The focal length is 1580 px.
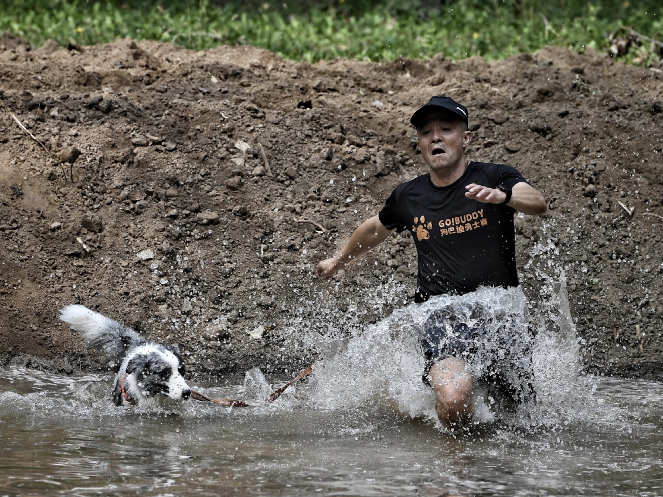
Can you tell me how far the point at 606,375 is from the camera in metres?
12.8

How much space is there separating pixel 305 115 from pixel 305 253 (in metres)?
2.60

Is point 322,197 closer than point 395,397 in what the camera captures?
No

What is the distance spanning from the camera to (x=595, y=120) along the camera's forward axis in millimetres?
16446

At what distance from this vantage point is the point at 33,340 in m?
12.6

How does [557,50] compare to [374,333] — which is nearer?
[374,333]

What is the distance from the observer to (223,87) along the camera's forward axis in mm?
17137

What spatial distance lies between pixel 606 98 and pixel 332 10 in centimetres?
864

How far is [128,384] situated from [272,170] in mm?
5605

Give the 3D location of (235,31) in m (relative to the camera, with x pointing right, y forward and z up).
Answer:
(-1.31, 21.45, 2.94)

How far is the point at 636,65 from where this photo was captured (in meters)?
19.5

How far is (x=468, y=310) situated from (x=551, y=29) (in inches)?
524

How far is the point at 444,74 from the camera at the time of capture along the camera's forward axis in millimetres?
18316

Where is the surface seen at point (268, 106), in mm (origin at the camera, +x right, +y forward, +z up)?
(-682, 17014, 1531)

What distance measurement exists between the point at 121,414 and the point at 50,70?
750 cm

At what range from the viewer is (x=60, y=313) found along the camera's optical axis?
1281cm

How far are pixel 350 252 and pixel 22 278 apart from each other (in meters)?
3.50

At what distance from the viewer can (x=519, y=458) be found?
857cm

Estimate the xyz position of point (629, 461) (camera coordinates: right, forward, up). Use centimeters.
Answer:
(161, 853, -115)

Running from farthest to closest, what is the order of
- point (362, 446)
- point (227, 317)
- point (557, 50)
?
point (557, 50)
point (227, 317)
point (362, 446)

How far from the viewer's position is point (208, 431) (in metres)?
9.69

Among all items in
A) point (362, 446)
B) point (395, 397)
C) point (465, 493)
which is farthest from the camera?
point (395, 397)

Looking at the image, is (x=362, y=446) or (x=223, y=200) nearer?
(x=362, y=446)
